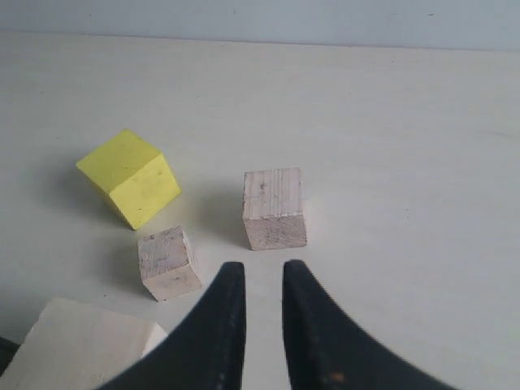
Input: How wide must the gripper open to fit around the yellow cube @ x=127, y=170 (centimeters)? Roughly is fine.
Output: 8 cm
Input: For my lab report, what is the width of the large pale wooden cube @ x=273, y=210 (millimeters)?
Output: 47 mm
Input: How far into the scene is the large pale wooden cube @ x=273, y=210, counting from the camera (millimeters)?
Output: 319 mm
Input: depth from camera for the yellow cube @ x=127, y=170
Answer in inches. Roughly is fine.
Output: 14 in
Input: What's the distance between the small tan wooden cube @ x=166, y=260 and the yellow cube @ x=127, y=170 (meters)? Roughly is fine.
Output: 0.10 m
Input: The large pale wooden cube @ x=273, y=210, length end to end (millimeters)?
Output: 69 mm
